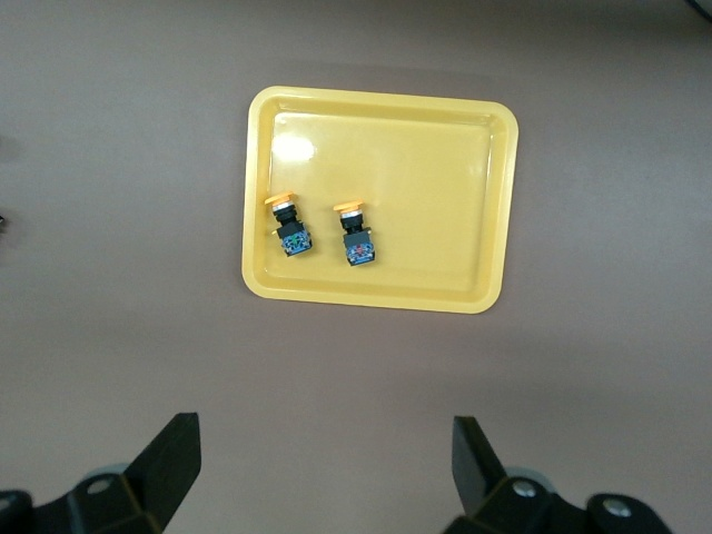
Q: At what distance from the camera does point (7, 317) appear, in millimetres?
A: 596 mm
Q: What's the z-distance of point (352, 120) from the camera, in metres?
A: 0.557 m
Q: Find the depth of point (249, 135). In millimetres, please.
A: 534 mm
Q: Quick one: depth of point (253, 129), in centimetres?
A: 53.3 cm
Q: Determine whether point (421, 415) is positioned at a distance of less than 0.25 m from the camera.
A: No
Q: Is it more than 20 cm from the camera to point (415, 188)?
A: Yes
